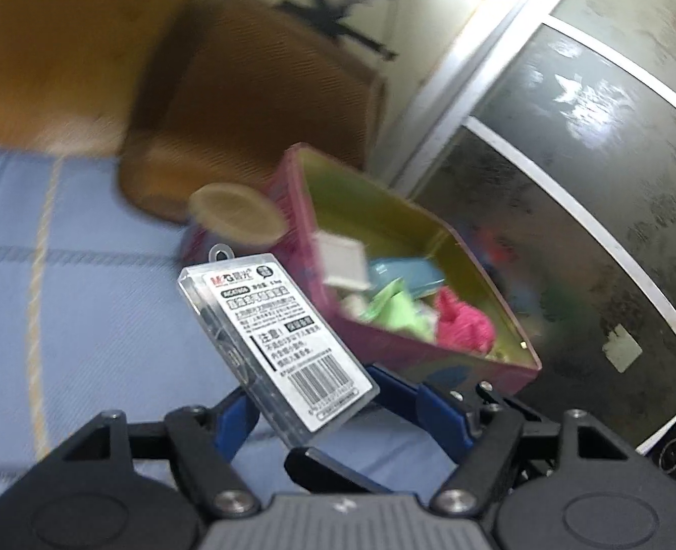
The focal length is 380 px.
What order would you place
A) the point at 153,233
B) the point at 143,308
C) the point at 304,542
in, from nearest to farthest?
the point at 304,542, the point at 143,308, the point at 153,233

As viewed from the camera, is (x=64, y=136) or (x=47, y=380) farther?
(x=64, y=136)

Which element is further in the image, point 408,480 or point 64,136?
point 64,136

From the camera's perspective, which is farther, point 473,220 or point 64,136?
point 473,220

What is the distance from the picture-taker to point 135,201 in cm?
33.0

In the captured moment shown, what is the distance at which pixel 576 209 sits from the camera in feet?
1.669

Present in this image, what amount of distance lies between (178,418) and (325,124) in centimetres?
50.3

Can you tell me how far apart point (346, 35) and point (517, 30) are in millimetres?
346

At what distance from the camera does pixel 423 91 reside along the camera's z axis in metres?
0.645

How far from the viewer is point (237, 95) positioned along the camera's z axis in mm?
430

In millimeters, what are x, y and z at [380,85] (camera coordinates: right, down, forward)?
(67, -308, 552)

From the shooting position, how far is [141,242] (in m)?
0.299

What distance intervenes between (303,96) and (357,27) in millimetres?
151

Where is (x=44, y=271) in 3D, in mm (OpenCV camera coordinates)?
(-214, -7, 213)

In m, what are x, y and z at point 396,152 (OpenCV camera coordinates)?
(0.113, -0.240, 0.705)

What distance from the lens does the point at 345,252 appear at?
0.422 metres

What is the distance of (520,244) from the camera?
57.9cm

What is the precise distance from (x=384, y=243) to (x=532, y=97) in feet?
1.257

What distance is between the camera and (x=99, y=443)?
74mm

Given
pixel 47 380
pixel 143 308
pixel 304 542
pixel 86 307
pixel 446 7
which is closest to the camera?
pixel 304 542

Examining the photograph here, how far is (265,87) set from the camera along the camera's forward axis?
442mm

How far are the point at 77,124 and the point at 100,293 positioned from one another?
0.271 metres

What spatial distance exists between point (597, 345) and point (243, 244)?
1.754 ft
